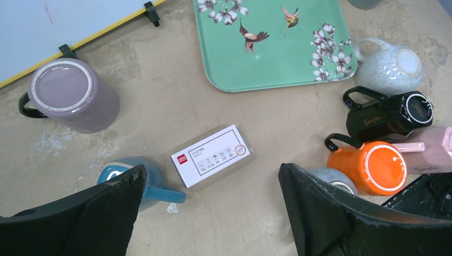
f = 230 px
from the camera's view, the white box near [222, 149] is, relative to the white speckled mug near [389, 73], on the left.
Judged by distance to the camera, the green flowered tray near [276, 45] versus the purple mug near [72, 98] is farther.
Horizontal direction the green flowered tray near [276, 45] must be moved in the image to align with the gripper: left.
